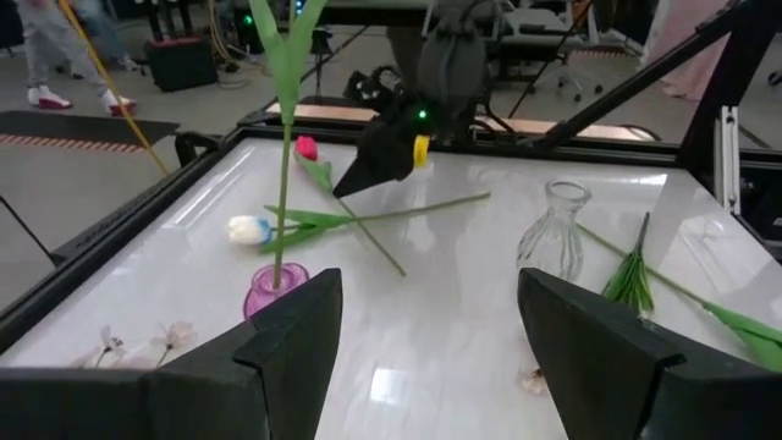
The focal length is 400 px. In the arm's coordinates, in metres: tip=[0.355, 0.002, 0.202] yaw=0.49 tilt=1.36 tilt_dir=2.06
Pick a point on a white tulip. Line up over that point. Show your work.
White tulip: pixel (248, 229)
Where the gripper would land: below the image
Gap right in the image ≈ -0.168 m
Gap up in the image ≈ 0.281 m
Image right, in the arm's axes = (cos(yaw), sin(yaw)) = (cos(0.49), sin(0.49)) = (0.882, 0.471)
Image up, in the arm's axes = (-sin(yaw), cos(yaw)) = (-0.471, 0.882)
Move = gap right × image right + gap up × image up = -0.168 × (0.882, 0.471) + 0.281 × (-0.471, 0.882) = (-0.281, 0.169) m
Target = tip + move = (0.355, 0.002) + (-0.281, 0.169) = (0.074, 0.171) m
Distance to move = √((-0.281)² + 0.169²) = 0.328 m
Lined up before moving (within 0.02 m)? 0.328 ≥ 0.02, so no
